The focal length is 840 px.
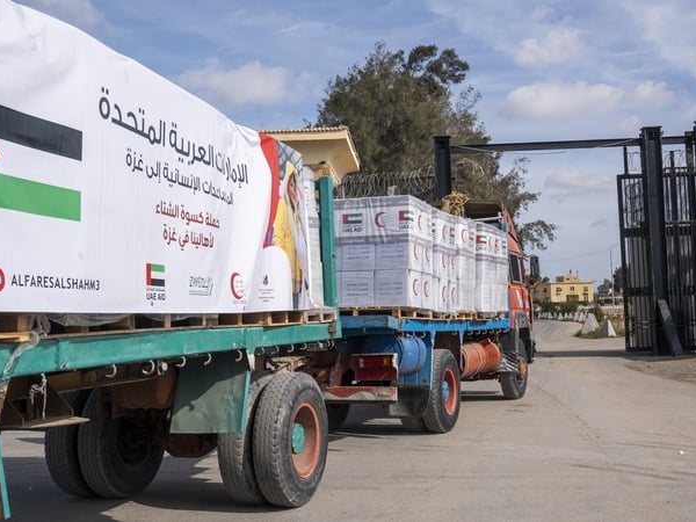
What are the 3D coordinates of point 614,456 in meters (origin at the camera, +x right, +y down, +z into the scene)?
(2.88, 2.11, 9.03)

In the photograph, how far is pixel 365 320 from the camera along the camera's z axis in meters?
9.37

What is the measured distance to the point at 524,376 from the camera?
1568 cm

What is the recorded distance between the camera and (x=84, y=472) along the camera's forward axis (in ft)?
23.2

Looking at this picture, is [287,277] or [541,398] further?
[541,398]

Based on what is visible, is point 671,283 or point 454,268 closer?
point 454,268

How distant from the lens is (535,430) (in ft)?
36.6

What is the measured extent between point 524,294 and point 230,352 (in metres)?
11.1

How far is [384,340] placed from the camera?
991 cm

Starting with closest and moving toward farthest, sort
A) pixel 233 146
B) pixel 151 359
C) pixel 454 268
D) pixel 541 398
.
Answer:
pixel 151 359 → pixel 233 146 → pixel 454 268 → pixel 541 398

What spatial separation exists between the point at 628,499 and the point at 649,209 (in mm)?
19657

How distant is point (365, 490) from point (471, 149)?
63.0ft

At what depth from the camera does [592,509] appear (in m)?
6.63

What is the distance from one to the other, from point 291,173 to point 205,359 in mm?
1939

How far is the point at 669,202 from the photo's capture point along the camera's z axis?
2577 cm

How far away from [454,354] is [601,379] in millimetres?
8020

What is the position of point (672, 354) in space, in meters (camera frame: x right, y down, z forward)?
(9.36, 2.70, 24.11)

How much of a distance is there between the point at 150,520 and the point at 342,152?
15.1 metres

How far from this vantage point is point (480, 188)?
3888 centimetres

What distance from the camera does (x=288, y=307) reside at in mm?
6836

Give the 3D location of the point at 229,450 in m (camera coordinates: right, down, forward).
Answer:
(-0.91, 1.45, 6.44)

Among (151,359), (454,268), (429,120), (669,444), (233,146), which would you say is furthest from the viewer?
(429,120)
